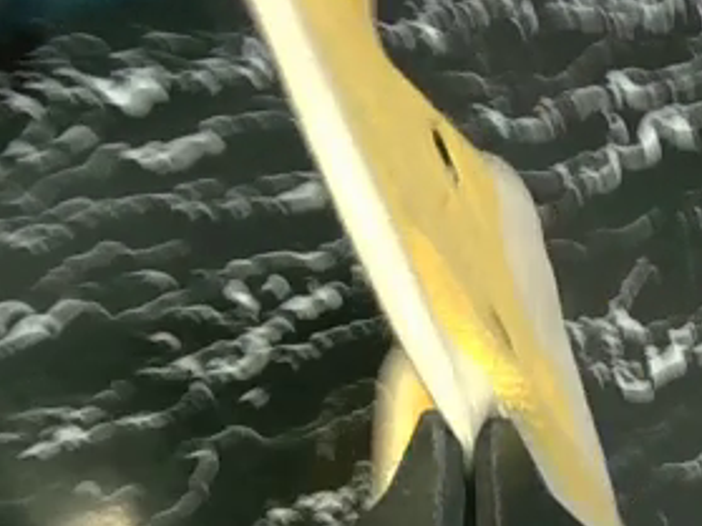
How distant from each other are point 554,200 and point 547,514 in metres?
0.54

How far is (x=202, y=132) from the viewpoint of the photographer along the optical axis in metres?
0.63

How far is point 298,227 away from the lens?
599 millimetres

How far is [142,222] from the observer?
0.59 m

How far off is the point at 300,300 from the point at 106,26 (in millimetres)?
232

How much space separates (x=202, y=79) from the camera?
2.128 ft

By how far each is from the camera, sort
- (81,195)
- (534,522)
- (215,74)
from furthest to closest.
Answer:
(215,74) → (81,195) → (534,522)

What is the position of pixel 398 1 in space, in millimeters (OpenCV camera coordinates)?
(35, -181, 696)

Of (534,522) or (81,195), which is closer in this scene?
(534,522)

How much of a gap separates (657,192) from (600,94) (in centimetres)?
8.5

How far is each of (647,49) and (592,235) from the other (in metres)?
0.17

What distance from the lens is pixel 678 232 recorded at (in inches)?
24.21

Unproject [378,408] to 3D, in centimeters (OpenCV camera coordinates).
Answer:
(1.6, 8.1, 54.4)

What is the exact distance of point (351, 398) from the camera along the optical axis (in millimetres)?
546

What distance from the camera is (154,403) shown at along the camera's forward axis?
539mm

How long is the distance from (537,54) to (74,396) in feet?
1.24

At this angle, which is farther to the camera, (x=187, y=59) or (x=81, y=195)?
(x=187, y=59)

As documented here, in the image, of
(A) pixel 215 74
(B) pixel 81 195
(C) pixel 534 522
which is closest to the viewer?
(C) pixel 534 522

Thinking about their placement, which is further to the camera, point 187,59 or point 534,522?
point 187,59

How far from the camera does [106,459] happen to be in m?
0.52

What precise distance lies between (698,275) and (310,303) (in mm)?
242

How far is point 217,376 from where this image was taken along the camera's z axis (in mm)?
548

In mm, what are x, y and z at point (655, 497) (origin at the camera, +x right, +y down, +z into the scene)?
(169, 130, 526)
